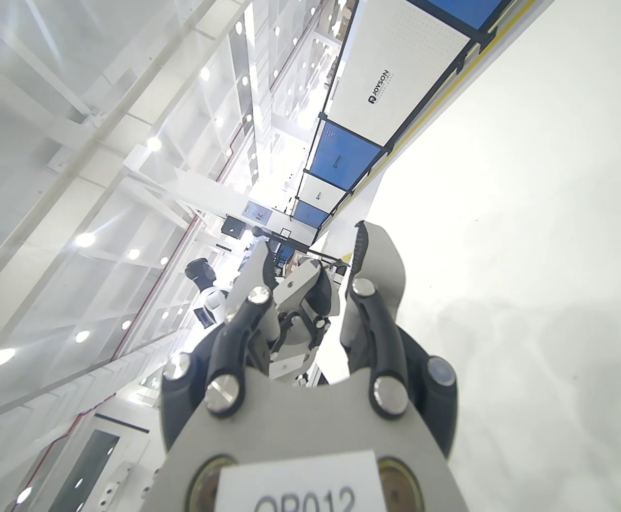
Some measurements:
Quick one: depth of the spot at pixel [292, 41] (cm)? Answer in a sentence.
The range from the camera to the spot at pixel [292, 41] is 528 centimetres.
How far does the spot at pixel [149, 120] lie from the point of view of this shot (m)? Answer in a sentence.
The depth of the spot at pixel [149, 120] is 3.03 metres.
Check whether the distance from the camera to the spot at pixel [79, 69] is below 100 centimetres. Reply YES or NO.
NO
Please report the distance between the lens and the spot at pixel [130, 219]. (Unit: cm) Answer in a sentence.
Looking through the camera, the spot at pixel [130, 219] is about 362 centimetres away.
